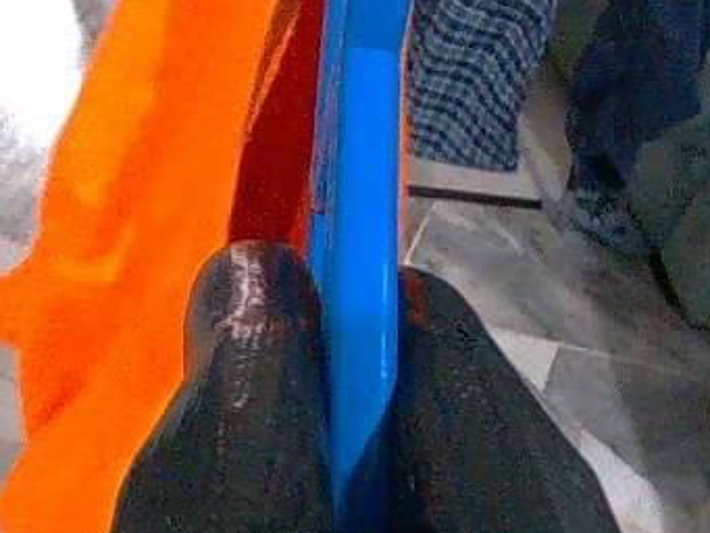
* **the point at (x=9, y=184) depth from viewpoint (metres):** 1.254
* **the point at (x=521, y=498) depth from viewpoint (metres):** 0.065
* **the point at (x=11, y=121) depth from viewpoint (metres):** 1.374
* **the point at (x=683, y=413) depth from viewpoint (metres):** 1.193
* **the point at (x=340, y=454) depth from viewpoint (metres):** 0.071
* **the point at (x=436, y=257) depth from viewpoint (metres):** 1.335
